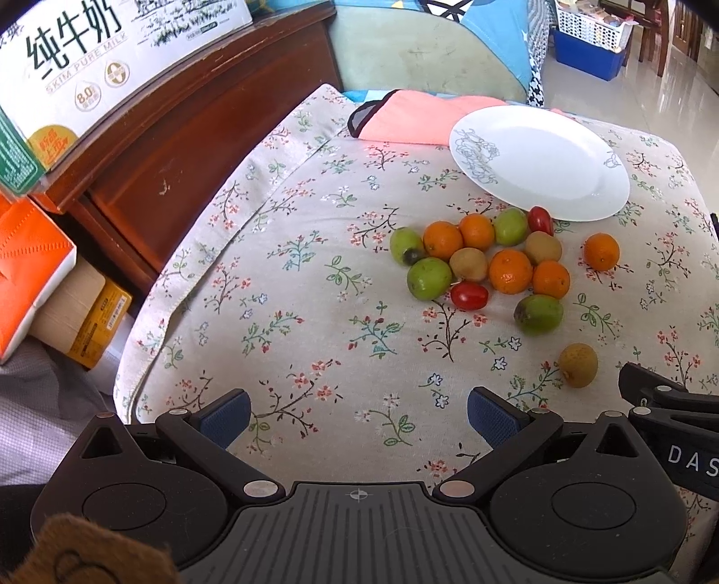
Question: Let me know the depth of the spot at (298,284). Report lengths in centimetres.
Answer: 27.6 cm

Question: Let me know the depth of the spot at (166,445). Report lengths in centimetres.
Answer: 7.9 cm

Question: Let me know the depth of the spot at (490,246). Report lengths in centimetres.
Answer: 24.4 cm

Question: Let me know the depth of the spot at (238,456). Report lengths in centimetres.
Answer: 20.9 cm

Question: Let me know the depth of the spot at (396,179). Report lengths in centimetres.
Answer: 32.4 cm

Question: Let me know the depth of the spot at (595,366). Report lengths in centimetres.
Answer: 17.4 cm

